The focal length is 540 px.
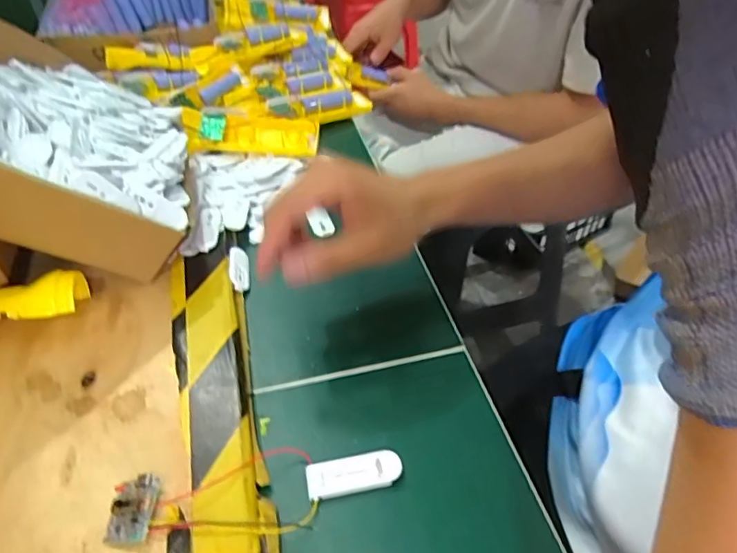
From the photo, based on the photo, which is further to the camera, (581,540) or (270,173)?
(270,173)

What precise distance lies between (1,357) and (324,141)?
1.234 feet

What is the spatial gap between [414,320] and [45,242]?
27.3 centimetres

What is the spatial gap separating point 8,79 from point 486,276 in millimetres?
1235

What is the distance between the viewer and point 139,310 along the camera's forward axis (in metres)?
0.417

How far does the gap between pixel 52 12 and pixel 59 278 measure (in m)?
0.516

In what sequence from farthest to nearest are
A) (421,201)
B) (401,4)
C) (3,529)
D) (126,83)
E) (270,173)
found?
(401,4) > (126,83) > (270,173) > (421,201) > (3,529)

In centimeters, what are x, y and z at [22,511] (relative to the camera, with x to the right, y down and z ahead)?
(-19.7, 13.4, 30.7)

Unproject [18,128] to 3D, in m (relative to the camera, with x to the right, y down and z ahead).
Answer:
(-0.246, -0.104, 0.380)

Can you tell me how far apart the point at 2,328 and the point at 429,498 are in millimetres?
324

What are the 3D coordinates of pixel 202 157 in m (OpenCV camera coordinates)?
(-0.169, -0.120, 0.549)

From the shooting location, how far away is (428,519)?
31.6 centimetres

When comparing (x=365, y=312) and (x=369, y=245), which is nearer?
(x=369, y=245)

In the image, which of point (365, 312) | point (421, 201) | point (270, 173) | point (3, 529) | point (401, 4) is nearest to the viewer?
point (3, 529)

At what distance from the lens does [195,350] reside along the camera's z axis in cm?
38.5

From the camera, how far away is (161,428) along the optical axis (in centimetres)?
34.1

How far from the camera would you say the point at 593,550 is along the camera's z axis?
411mm

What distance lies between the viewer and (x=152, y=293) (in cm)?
42.8

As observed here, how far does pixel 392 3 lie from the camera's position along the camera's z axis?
93.9 centimetres

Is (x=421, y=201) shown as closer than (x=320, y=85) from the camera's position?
Yes

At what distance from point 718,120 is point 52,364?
410 mm

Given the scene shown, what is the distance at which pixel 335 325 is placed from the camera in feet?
1.370

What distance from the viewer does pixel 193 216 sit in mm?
427
